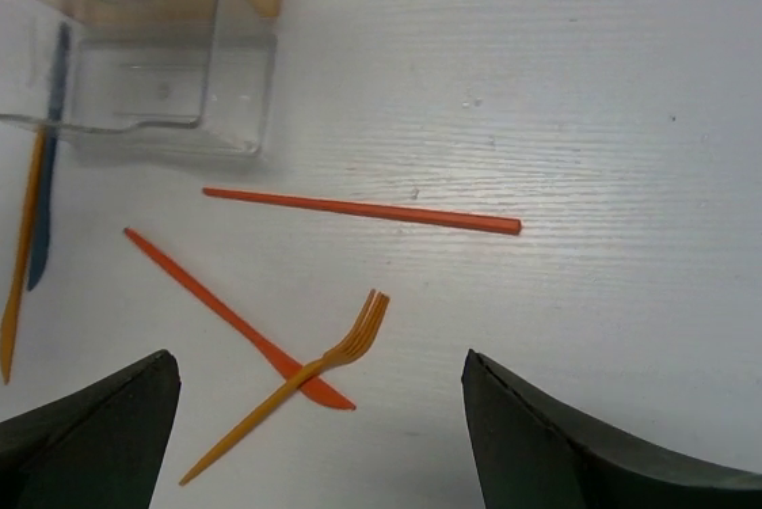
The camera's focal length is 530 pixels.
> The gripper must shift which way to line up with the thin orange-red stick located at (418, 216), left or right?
right
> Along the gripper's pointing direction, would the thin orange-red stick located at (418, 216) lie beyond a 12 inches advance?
no
